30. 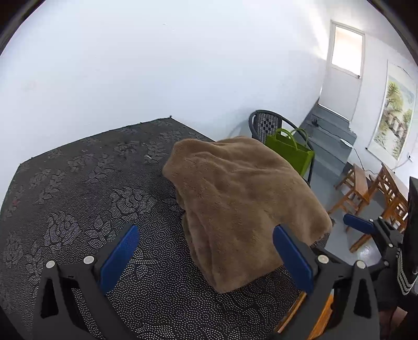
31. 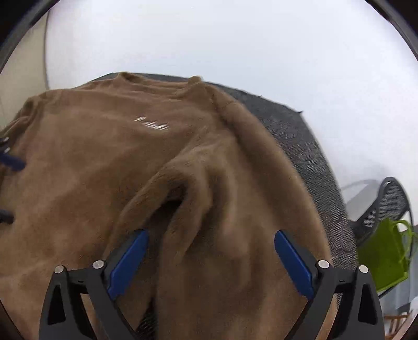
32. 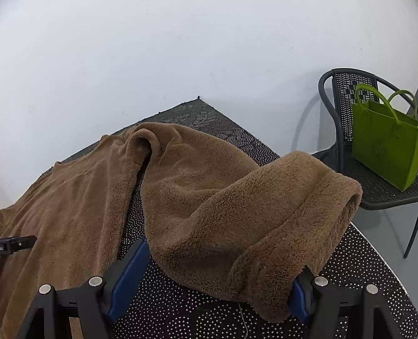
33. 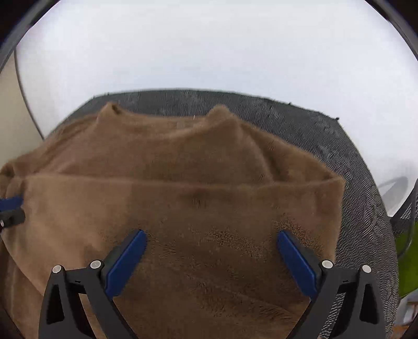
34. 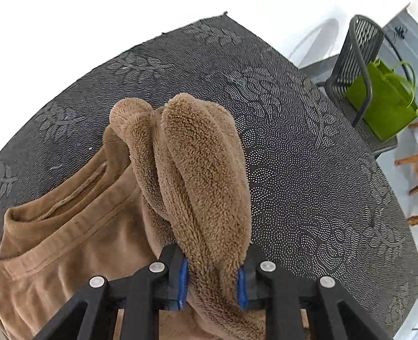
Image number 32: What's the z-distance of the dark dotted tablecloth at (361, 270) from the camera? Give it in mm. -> around 89 mm
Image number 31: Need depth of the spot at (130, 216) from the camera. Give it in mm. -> around 116 mm
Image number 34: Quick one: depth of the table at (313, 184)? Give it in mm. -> around 246 mm
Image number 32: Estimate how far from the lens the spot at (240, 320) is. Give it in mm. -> around 93 mm
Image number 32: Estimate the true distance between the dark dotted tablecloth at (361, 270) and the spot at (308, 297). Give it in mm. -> around 73 mm
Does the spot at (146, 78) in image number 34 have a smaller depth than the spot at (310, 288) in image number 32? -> no
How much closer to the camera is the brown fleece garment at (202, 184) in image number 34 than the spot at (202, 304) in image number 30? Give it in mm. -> 71 mm
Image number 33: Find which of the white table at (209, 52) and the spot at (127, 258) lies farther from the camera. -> the white table at (209, 52)
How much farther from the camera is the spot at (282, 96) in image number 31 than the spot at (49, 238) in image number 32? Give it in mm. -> 300 mm
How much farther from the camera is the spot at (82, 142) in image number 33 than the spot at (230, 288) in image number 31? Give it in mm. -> 71 mm
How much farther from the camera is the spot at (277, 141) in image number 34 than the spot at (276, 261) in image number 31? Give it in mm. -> 132 mm
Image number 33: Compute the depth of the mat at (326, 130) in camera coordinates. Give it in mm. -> around 256 mm
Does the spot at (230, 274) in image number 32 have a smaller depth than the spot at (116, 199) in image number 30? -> yes
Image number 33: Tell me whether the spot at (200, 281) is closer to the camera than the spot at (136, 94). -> yes
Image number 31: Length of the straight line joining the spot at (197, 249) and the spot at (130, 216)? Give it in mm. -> around 65 mm
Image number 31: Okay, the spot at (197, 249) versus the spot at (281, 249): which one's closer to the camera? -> the spot at (281, 249)
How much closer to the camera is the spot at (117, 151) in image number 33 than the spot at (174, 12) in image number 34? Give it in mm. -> 120 mm
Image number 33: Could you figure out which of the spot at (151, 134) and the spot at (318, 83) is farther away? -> the spot at (318, 83)
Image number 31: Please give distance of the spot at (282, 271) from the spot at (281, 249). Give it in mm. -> around 52 mm
